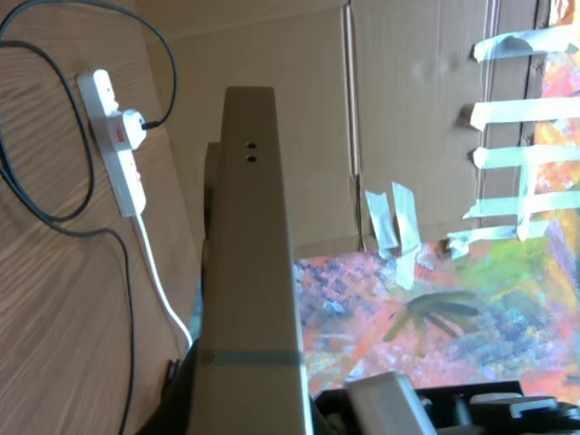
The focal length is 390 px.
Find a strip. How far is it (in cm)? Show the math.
Position in the image: (515, 44)
Endpoints: (474, 48), (575, 37)
Size in pixels = √((575 − 474)² + (48 − 37)²) = 102 px
Real size ≈ 22.3 cm
Distance = focal length × real size / size in pixels = 390 × 22.3 / 102 = 85.3 cm
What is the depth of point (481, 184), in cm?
102.1
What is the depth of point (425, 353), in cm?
126.9
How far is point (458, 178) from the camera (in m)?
1.013
